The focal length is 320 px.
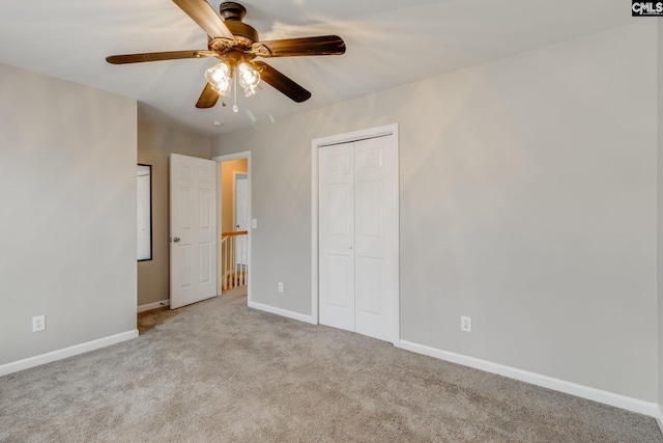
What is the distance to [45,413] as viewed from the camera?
6.51 ft

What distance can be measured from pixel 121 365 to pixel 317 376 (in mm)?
1633

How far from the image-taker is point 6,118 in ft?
8.13

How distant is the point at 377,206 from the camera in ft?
10.4

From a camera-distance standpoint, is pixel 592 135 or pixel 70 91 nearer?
pixel 592 135

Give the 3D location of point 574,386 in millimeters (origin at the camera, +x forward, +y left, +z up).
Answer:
(2174, -1664, -1129)

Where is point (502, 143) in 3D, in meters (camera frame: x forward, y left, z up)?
(2.44, -1.32, 0.60)

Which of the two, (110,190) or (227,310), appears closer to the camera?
(110,190)

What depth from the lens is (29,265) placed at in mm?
2598

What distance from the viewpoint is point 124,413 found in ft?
6.52

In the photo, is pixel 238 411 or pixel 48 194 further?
pixel 48 194

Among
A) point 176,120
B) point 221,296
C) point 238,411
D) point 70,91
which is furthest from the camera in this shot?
point 221,296

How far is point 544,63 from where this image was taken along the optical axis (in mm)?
2262

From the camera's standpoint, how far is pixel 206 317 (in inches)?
149

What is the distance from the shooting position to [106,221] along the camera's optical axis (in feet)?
10.0

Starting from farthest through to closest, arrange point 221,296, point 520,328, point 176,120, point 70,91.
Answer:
point 221,296 > point 176,120 > point 70,91 > point 520,328

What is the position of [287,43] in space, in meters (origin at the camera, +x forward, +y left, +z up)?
(1.63, 0.23, 0.92)

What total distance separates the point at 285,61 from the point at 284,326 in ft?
8.65

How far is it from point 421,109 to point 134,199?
9.70ft

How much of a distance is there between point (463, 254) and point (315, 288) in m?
1.69

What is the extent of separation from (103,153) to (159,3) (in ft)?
6.11

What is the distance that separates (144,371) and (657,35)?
4186 mm

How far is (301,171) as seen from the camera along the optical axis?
12.2ft
